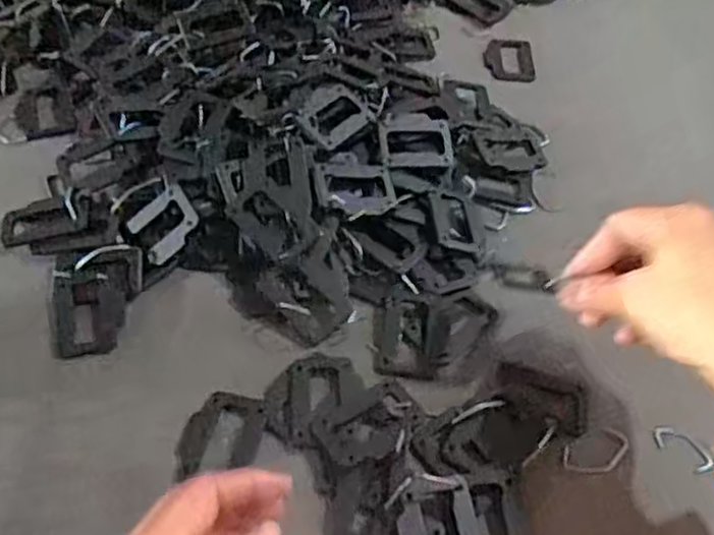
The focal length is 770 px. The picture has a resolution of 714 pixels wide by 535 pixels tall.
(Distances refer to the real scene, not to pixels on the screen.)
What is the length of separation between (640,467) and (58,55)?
1.631 ft

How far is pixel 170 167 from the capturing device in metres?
0.486

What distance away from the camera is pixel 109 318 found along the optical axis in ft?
1.443

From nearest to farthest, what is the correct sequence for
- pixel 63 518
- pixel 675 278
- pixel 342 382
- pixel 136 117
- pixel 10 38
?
1. pixel 675 278
2. pixel 63 518
3. pixel 342 382
4. pixel 136 117
5. pixel 10 38

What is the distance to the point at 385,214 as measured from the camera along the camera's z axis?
0.476m

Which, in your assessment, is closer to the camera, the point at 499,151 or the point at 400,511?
the point at 400,511

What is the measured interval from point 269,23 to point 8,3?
218mm

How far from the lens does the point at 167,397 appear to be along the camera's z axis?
416 mm

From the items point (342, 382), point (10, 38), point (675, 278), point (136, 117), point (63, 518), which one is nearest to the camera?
point (675, 278)

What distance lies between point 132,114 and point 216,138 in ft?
0.208

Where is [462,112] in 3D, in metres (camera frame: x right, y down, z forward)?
(0.077, -0.112, 0.553)

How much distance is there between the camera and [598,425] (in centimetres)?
40.8

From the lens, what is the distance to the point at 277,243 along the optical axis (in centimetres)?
45.4

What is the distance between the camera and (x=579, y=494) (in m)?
0.381

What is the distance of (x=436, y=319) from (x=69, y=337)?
0.681ft

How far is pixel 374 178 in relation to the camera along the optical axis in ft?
1.593

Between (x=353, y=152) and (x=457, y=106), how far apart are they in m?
0.102

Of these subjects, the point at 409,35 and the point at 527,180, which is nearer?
the point at 527,180

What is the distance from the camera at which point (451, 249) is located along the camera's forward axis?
1.539 feet

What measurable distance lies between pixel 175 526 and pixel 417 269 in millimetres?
229

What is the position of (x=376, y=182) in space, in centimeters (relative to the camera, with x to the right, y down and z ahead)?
(1.2, -5.4, 48.5)

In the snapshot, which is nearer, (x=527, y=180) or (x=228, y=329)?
(x=228, y=329)

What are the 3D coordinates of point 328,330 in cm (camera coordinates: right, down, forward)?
(-1.6, 3.6, 44.0)
